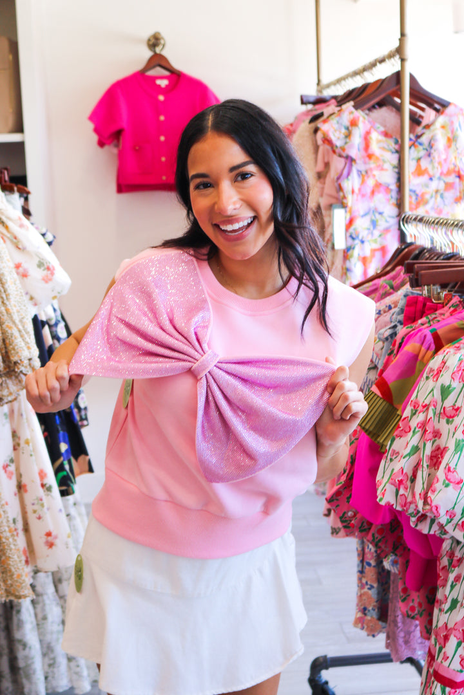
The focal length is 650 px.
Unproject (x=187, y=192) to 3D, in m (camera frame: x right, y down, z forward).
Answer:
(-0.08, -0.29, 1.19)

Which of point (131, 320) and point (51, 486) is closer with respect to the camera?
point (131, 320)

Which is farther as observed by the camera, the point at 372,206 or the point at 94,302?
the point at 94,302

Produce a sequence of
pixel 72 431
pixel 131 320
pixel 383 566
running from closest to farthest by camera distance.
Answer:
pixel 131 320 < pixel 383 566 < pixel 72 431

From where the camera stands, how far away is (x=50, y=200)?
3090 millimetres

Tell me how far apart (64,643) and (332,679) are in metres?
1.23

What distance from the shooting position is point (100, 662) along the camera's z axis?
105 centimetres

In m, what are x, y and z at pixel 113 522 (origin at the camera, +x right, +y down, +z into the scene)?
(-0.20, 0.29, 1.08)

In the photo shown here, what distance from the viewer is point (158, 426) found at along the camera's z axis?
3.54 ft

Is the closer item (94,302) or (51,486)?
(51,486)

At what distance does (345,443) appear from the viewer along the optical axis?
1.22 metres

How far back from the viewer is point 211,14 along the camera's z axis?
3.18 metres

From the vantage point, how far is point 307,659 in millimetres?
2105

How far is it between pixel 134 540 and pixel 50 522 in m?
0.80

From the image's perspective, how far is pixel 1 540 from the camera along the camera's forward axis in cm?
162

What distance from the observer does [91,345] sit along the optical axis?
1.00 m

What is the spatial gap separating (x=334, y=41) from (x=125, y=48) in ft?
3.42

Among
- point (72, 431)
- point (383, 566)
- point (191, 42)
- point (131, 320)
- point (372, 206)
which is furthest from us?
point (191, 42)

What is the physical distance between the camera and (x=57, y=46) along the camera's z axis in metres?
3.12

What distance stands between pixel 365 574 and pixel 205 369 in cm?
93

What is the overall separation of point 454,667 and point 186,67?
9.61 feet

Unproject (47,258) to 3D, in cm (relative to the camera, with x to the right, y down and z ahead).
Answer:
(-50, -24, 175)

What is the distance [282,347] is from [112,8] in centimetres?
269
